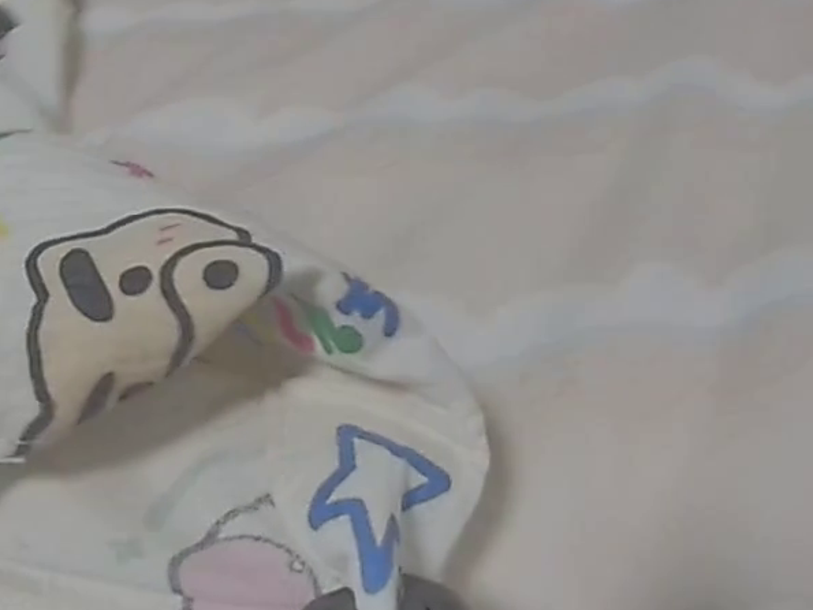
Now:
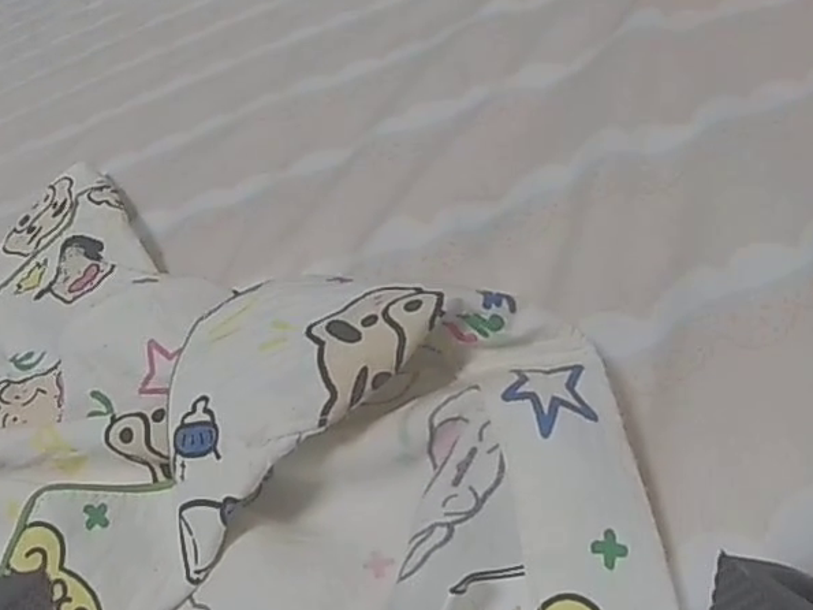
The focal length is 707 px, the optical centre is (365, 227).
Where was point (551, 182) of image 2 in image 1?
[614, 98]
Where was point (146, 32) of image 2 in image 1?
out of view
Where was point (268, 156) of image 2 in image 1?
out of view
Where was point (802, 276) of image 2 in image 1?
out of view
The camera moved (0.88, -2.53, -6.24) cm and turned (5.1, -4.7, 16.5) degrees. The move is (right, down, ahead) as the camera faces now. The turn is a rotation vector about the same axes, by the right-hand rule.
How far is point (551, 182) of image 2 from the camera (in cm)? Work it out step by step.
Match in image 1: (614, 98)
Lens distortion: too large to triangulate
Depth ~ 26.1 cm
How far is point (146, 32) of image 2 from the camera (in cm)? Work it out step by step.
Match in image 1: out of view, so can't triangulate
Depth ~ 55.5 cm
